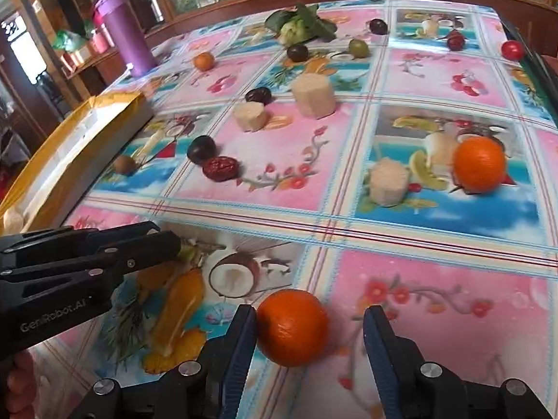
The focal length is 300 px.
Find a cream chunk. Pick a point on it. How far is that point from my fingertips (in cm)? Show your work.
Where the fingertips would meet: at (309, 317), depth ≈ 12.9 cm
Cream chunk: at (387, 180), depth ≈ 16.5 cm
Forward = object depth − fingertip depth = 16.5 − 12.9 = 3.6 cm
Right of the fingertips ≈ 4.6 cm
Down from the fingertips ≈ -6.8 cm
Distance = √(forward² + right² + down²) = √(3.6² + 4.6² + (-6.8)²) = 9.0 cm
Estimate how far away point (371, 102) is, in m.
0.24
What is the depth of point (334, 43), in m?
0.35
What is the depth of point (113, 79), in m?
1.36
